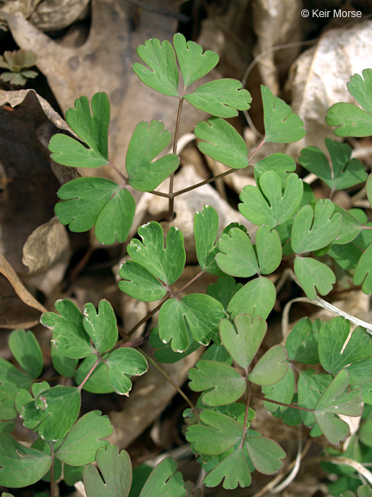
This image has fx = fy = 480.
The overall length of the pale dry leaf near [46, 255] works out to 0.022 m.
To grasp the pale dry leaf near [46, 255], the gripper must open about 0.014 m.
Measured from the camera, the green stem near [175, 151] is 0.123 m away.
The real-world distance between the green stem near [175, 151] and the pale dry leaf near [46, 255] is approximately 0.051 m.
